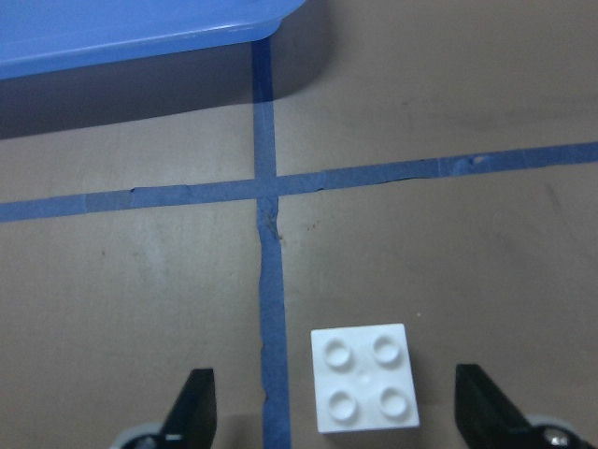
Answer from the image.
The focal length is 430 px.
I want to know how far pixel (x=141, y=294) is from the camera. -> 180 mm
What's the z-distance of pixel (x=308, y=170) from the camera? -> 196 mm
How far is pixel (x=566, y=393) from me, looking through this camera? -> 150 mm
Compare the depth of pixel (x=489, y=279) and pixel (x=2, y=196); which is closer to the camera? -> Pixel (x=489, y=279)
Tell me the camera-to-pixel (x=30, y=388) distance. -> 168 mm
